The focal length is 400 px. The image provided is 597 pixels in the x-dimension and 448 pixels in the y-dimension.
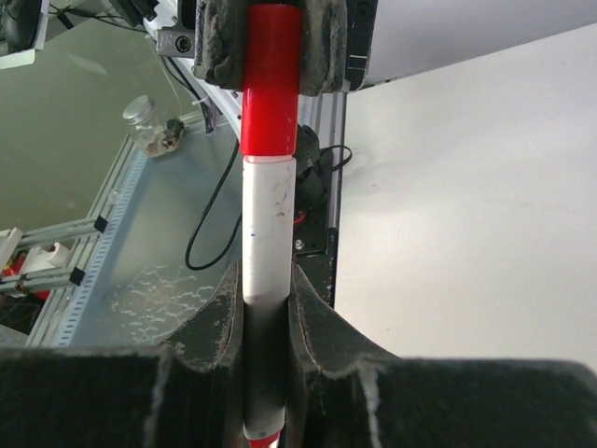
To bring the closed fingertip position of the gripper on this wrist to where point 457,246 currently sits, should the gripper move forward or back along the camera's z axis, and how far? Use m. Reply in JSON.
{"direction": "forward", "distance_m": 0.343}

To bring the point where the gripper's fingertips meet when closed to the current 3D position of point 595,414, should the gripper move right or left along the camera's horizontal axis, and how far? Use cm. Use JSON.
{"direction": "right", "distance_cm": 3.5}

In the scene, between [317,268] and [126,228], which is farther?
[126,228]

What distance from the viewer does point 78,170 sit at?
1.538 meters

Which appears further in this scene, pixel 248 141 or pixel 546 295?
pixel 546 295

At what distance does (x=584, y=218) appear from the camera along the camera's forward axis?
0.453m

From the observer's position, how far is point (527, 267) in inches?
17.56

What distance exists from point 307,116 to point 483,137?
0.311 metres

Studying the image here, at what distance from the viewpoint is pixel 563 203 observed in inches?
18.55

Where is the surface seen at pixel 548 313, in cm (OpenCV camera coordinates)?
(24.8, 8.8, 41.3)

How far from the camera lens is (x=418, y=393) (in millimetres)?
33

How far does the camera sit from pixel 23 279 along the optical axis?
789mm

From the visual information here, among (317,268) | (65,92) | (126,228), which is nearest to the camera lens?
(317,268)

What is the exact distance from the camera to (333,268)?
54.3cm

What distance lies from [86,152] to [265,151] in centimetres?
161.9

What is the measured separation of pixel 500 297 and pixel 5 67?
80.9cm

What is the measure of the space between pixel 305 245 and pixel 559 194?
31.1cm

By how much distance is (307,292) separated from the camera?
0.110m

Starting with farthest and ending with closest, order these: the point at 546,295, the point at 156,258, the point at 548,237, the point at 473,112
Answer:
the point at 156,258 → the point at 473,112 → the point at 548,237 → the point at 546,295

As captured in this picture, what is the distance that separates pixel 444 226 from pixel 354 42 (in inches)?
16.47

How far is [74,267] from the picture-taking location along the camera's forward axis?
28.84 inches

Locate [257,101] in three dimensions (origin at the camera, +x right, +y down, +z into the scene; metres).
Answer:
(-0.009, -0.026, 0.084)

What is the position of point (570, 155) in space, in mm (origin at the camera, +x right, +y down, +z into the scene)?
(326, -83, 502)

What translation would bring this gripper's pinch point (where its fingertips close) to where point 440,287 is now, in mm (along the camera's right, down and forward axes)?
(174, 55, 322)

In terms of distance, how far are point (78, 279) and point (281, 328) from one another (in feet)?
2.556

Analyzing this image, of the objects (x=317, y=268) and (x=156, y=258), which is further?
(x=156, y=258)

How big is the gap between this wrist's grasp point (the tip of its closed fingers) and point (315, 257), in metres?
0.415
